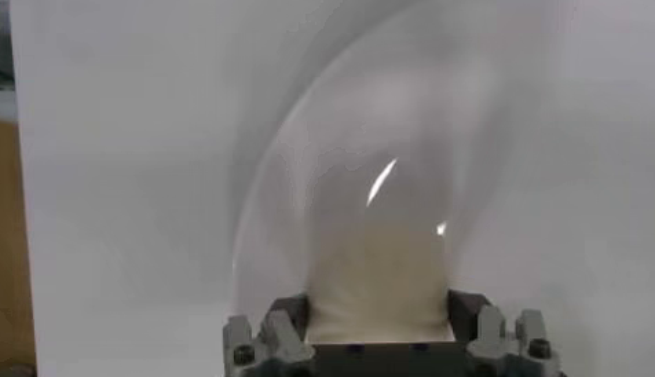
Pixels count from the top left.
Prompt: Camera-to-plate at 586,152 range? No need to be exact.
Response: ~9 in.

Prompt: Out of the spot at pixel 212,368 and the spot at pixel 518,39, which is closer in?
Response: The spot at pixel 518,39.

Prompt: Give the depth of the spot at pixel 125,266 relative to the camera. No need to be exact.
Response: ~10 in.

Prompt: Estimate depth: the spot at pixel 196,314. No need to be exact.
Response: ~10 in.

